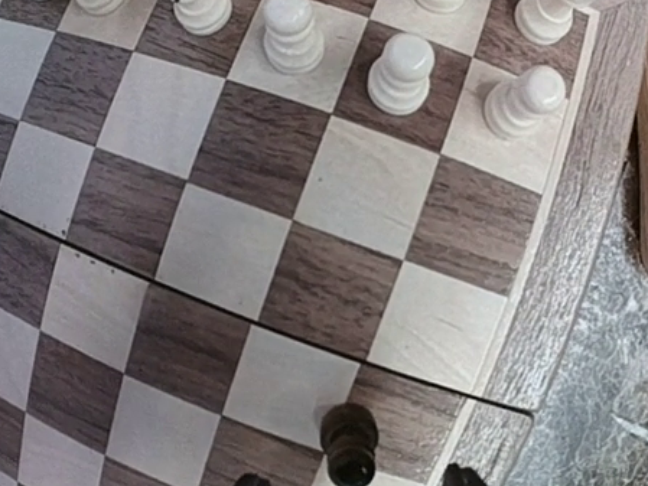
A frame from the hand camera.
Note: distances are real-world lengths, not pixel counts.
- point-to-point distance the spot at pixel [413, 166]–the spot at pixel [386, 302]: 4 cm
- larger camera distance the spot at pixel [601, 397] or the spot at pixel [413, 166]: The spot at pixel [601, 397]
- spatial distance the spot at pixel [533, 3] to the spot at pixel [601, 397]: 13 cm
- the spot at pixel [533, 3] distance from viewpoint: 11 cm
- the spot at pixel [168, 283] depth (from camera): 13 cm
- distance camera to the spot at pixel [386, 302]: 13 cm
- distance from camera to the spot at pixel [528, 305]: 13 cm
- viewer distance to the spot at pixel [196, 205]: 13 cm
